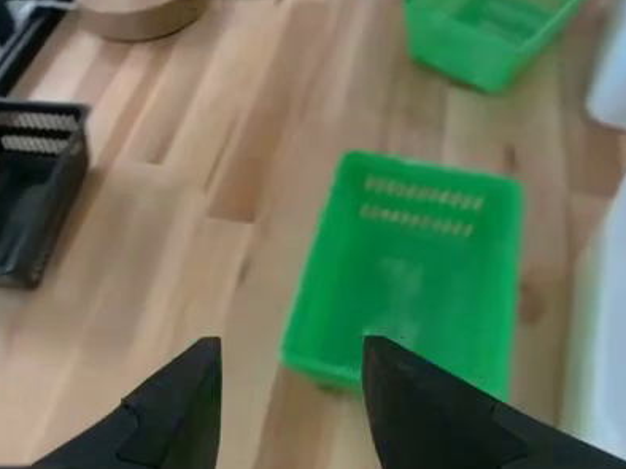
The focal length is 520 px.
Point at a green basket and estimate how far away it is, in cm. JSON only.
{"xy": [407, 269], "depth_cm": 35.8}
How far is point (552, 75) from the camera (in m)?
0.44
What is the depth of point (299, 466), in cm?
30.2
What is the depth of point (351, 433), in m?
0.31
